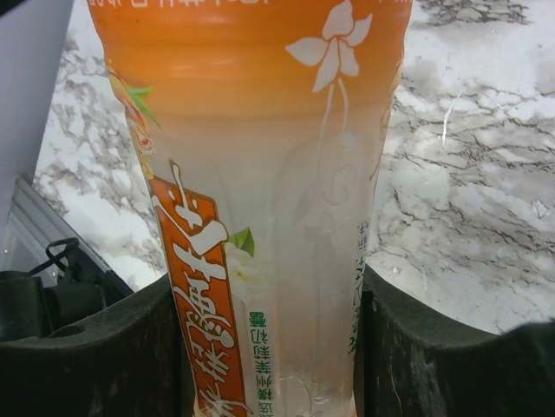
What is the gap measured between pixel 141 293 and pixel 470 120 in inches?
9.24

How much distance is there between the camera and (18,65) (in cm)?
55.2

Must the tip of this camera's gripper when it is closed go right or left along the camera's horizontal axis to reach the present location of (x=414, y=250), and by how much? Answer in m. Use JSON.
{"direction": "right", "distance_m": 0.101}

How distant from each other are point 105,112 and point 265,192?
1.606ft

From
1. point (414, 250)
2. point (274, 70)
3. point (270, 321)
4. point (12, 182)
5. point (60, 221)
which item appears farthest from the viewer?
point (12, 182)

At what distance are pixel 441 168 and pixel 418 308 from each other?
7.69 inches

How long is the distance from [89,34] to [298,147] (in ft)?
1.829

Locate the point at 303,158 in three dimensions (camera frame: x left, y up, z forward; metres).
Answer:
(-0.004, 0.008, 0.063)

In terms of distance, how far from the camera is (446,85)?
10.02 inches

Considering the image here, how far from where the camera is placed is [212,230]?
0.230 feet

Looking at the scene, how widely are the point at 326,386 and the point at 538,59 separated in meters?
0.239

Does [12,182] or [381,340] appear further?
[12,182]

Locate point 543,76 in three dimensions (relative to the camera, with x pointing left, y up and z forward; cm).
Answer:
(-16.3, 8.1, 22.3)

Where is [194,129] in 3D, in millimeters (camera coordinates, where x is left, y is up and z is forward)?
(13, 13, 61)

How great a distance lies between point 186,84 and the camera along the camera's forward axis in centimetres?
5.7

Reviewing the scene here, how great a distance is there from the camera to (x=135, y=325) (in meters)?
0.078

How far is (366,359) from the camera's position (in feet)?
0.325

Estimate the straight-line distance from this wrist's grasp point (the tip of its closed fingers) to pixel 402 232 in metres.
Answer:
0.155

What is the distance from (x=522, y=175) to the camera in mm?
229

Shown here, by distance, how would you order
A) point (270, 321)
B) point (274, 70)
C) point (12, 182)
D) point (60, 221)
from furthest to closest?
1. point (12, 182)
2. point (60, 221)
3. point (270, 321)
4. point (274, 70)

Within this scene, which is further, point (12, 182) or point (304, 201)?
point (12, 182)

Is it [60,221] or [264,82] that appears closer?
[264,82]

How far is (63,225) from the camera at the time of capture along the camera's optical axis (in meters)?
0.548

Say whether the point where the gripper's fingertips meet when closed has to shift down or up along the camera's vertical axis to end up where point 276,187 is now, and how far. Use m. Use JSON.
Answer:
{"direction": "up", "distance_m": 0.023}

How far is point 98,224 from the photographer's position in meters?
0.499

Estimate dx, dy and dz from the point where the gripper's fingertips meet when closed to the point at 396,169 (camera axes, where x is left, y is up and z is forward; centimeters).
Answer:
(-8.9, 4.8, 12.6)

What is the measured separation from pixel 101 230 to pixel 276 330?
0.473 metres
